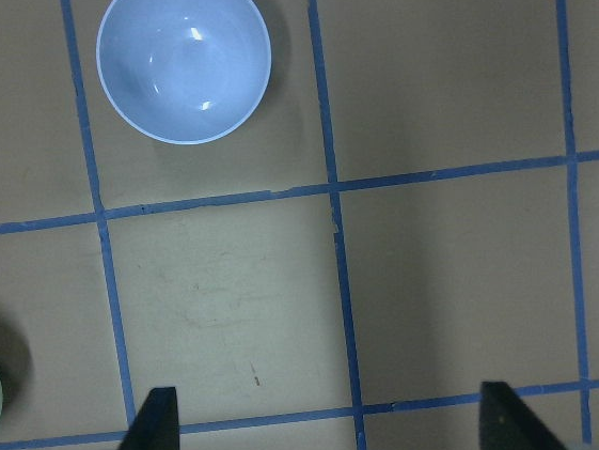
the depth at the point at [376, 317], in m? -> 0.527 metres
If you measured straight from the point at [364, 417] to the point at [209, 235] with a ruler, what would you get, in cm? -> 25.6 centimetres
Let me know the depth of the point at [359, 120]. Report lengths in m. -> 0.497 metres
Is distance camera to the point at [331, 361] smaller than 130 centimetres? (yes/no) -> yes
